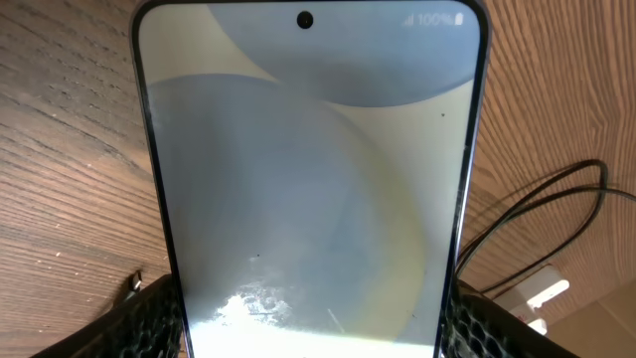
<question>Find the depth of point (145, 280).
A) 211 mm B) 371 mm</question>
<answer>A)</answer>
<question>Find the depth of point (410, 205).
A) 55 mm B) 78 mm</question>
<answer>B)</answer>
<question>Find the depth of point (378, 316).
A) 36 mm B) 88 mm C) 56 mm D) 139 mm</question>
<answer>B)</answer>
